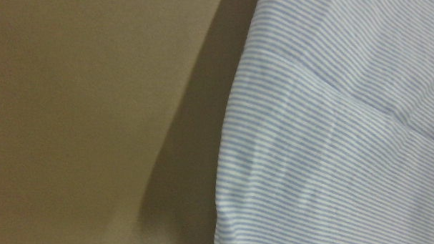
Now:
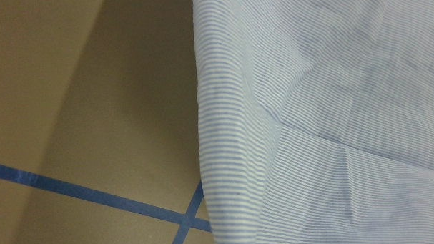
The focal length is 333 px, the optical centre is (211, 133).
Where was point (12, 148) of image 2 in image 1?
out of view
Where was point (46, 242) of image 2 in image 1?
out of view
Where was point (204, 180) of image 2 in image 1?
moved
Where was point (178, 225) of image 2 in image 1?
out of view
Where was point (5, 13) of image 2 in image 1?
out of view
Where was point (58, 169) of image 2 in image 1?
out of view
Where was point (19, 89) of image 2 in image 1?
out of view
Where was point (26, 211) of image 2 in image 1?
out of view
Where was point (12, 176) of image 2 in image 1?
out of view
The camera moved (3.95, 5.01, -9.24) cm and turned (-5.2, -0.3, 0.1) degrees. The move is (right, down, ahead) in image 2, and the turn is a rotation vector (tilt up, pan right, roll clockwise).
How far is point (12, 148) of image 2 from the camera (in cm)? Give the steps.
In image 1: out of view, so can't triangulate
Estimated depth ≈ 23.0 cm
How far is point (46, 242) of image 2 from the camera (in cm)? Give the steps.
In image 1: out of view, so can't triangulate
Estimated depth ≈ 24.7 cm
